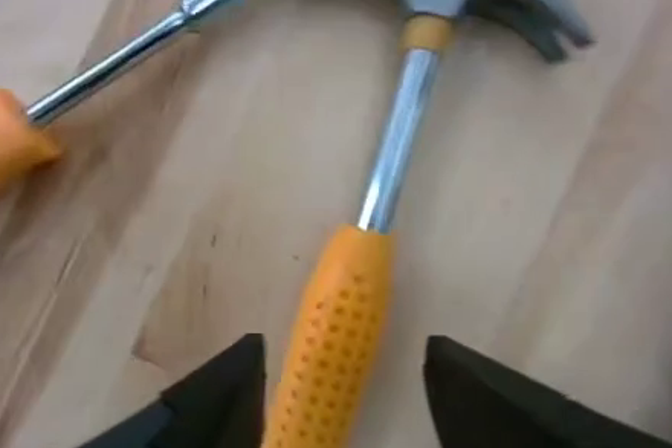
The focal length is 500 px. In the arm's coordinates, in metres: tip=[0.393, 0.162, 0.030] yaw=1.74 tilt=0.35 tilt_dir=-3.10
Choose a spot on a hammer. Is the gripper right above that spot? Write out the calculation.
Hammer: pixel (342, 321)
Spot straight below the gripper: (350, 350)
Gap right in the image ≈ -0.002 m
Gap up in the image ≈ 0.007 m
Image right, in the arm's axes = (cos(yaw), sin(yaw)) = (cos(1.74), sin(1.74)) = (-0.168, 0.986)
Image up, in the arm's axes = (-sin(yaw), cos(yaw)) = (-0.986, -0.168)
Move = gap right · image right + gap up · image up = -0.002 · (-0.168, 0.986) + 0.007 · (-0.986, -0.168) = (-0.007, -0.003) m
Goal = tip + move = (0.393, 0.162) + (-0.007, -0.003) = (0.386, 0.159) m
Distance to move = √((-0.007)² + (-0.003)²) = 0.008 m
Lined up (within 0.02 m)? 0.008 < 0.02, so yes
